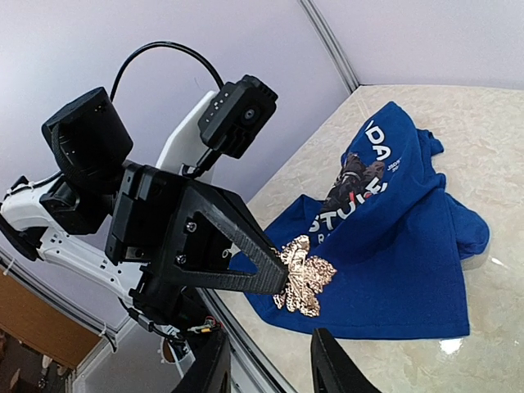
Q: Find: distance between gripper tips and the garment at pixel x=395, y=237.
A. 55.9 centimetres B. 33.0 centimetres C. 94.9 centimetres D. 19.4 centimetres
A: B
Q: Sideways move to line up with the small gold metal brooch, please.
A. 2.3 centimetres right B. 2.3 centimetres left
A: A
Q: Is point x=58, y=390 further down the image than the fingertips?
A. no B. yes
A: B
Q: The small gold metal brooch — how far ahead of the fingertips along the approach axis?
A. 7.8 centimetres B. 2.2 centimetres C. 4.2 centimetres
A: C
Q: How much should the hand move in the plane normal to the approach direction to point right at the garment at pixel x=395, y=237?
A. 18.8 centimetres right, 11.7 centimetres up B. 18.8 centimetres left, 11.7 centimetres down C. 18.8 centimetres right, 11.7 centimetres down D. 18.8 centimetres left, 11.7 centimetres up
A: C
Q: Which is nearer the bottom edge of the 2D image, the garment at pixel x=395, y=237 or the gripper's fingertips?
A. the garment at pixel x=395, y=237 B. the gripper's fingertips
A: B
